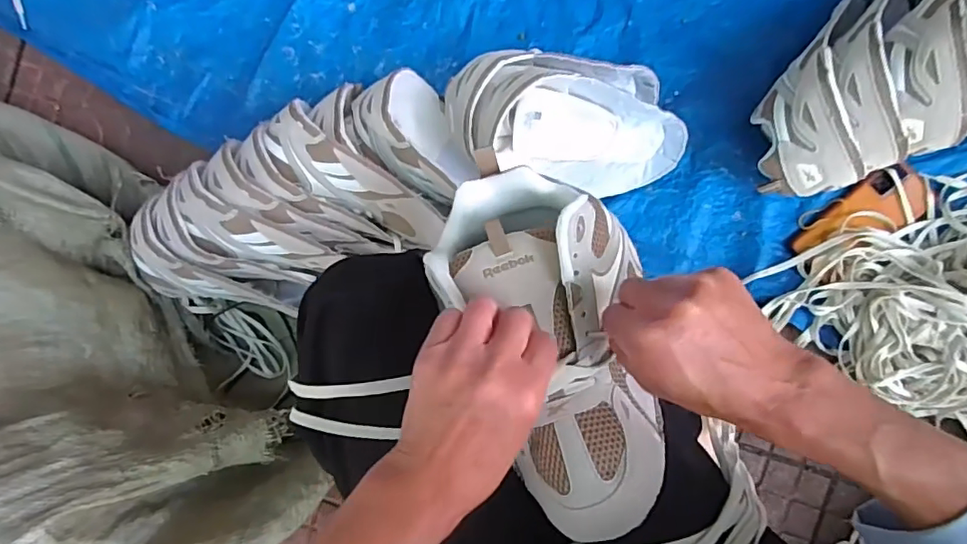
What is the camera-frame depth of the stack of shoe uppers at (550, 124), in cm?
65.5
